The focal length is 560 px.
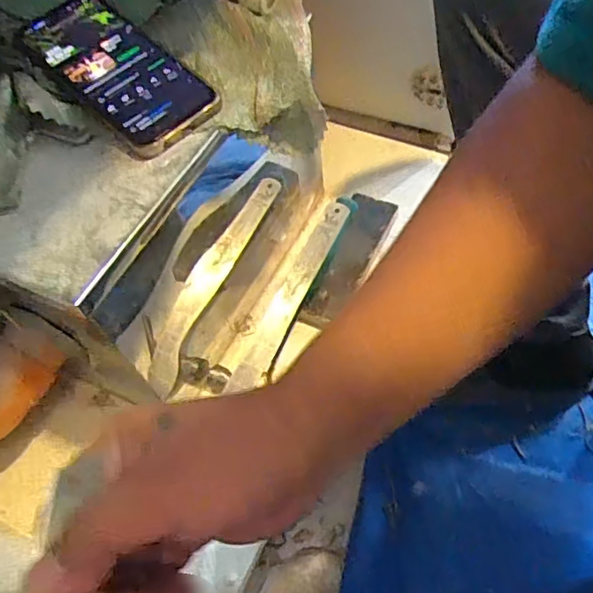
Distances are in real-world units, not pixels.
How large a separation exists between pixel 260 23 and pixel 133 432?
370mm

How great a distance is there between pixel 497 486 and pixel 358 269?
280 mm

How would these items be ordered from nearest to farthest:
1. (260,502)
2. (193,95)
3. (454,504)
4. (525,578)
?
(260,502), (193,95), (525,578), (454,504)

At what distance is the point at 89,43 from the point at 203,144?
13.6cm

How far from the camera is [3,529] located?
52.2 centimetres

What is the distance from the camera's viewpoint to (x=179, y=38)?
0.470 meters

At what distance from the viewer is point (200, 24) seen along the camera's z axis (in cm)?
47.8

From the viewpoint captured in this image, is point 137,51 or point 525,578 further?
point 525,578

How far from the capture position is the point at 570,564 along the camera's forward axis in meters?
0.531

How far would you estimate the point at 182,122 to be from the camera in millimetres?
429

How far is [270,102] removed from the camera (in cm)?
44.5

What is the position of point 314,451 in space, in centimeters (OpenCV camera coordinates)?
(0.8, 6.5, 23.8)

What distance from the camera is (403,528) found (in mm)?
588

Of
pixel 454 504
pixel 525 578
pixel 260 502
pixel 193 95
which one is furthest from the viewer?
pixel 454 504

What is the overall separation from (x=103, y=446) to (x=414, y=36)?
55.7 centimetres

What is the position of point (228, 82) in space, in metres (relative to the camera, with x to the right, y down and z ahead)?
(-0.054, -0.171, 0.453)

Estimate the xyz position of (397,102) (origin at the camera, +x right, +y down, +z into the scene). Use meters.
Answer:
(0.128, -0.247, 0.708)

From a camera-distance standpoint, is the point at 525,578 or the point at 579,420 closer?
the point at 525,578

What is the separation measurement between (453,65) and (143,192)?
0.863ft

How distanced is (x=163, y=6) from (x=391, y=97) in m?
0.320

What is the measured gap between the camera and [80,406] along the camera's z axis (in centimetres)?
58.7

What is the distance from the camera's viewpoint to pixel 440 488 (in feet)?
1.991
